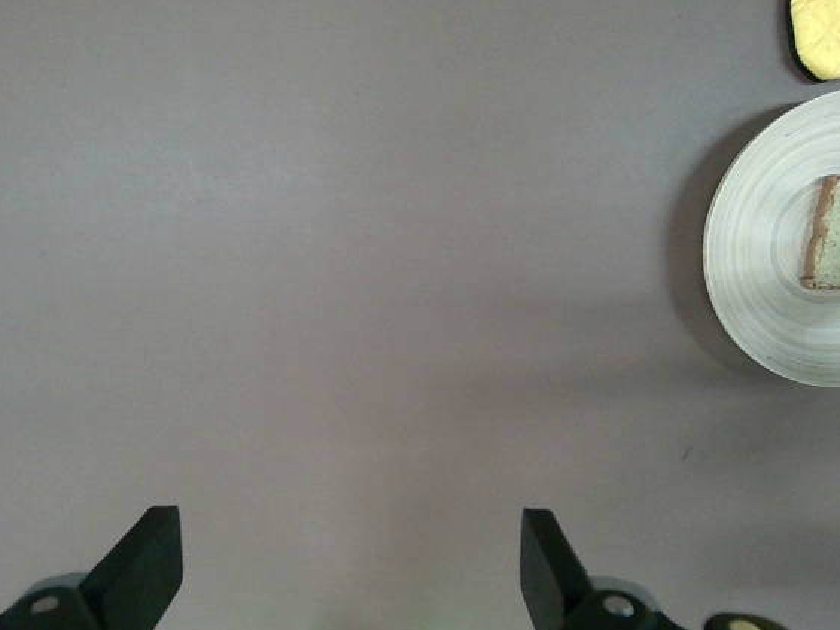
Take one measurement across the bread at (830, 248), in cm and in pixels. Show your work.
Physical size ≈ 11.4 cm
Opposite edges: (830, 177), (830, 289)
Size in the image = 289 - 177 = 112 px
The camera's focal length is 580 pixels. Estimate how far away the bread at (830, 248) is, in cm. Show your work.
Depth = focal length · physical size / size in the image = 580 · 11.4 / 112 = 59.0 cm
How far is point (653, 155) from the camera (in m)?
0.604
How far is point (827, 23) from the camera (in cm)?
56.6
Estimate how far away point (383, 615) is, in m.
0.696
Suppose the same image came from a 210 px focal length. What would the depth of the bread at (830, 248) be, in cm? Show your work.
Depth = focal length · physical size / size in the image = 210 · 11.4 / 112 = 21.4 cm
